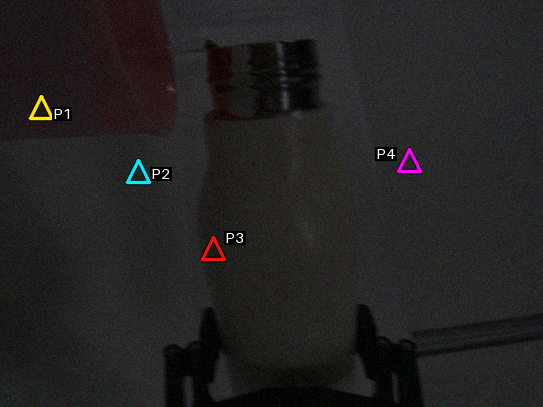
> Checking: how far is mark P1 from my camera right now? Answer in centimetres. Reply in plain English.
It's roughly 9 cm from the lens.
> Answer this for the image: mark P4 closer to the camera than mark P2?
no
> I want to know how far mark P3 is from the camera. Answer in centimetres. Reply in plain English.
Mark P3 sits about 13 cm away.
